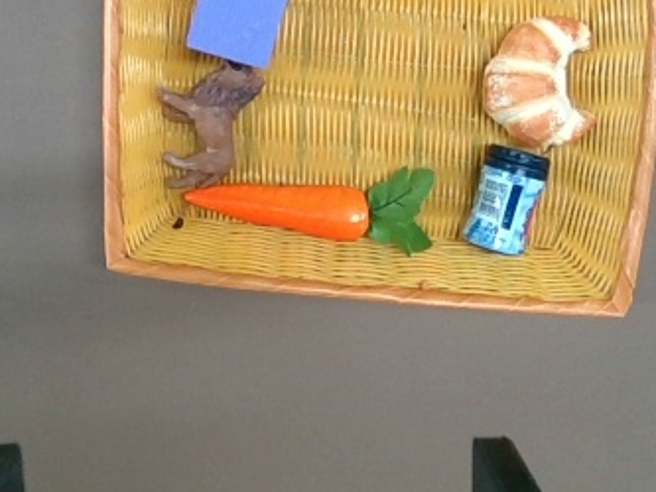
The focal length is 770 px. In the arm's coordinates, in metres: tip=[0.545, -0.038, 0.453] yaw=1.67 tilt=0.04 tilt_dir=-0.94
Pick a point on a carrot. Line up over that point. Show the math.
Carrot: pixel (333, 211)
Spot straight below the gripper: (301, 173)
Offset right in the picture ~ 0.026 m
Offset up in the picture ~ -0.026 m
Picture right, in the arm's axes = (cos(yaw), sin(yaw)) = (cos(1.67), sin(1.67)) = (-0.099, 0.995)
Picture up, in the arm's axes = (-sin(yaw), cos(yaw)) = (-0.995, -0.099)
Move = offset right * picture right + offset up * picture up = 0.026 * (-0.099, 0.995) + (-0.026) * (-0.995, -0.099) = (0.023, 0.028) m
Target = tip + move = (0.545, -0.038) + (0.023, 0.028) = (0.568, -0.010) m
Distance to move = sqrt(0.023**2 + 0.028**2) = 0.036 m
Lined up already (within 0.02 m)? 0.036 >= 0.02, so no
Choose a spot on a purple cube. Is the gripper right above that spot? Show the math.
Purple cube: pixel (239, 12)
Spot straight below the gripper: (301, 173)
Offset right in the picture ~ -0.039 m
Offset up in the picture ~ 0.122 m
Picture right, in the arm's axes = (cos(yaw), sin(yaw)) = (cos(1.67), sin(1.67)) = (-0.099, 0.995)
Picture up, in the arm's axes = (-sin(yaw), cos(yaw)) = (-0.995, -0.099)
Move = offset right * picture right + offset up * picture up = -0.039 * (-0.099, 0.995) + 0.122 * (-0.995, -0.099) = (-0.118, -0.051) m
Target = tip + move = (0.545, -0.038) + (-0.118, -0.051) = (0.427, -0.089) m
Distance to move = sqrt((-0.118)**2 + (-0.051)**2) = 0.129 m
Lined up (within 0.02 m)? 0.129 >= 0.02, so no
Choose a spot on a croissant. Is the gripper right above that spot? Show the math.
Croissant: pixel (523, 87)
Spot straight below the gripper: (301, 173)
Offset right in the picture ~ 0.164 m
Offset up in the picture ~ 0.067 m
Picture right, in the arm's axes = (cos(yaw), sin(yaw)) = (cos(1.67), sin(1.67)) = (-0.099, 0.995)
Picture up, in the arm's axes = (-sin(yaw), cos(yaw)) = (-0.995, -0.099)
Move = offset right * picture right + offset up * picture up = 0.164 * (-0.099, 0.995) + 0.067 * (-0.995, -0.099) = (-0.083, 0.157) m
Target = tip + move = (0.545, -0.038) + (-0.083, 0.157) = (0.462, 0.119) m
Distance to move = sqrt((-0.083)**2 + 0.157**2) = 0.178 m
Lined up (within 0.02 m)? 0.178 >= 0.02, so no
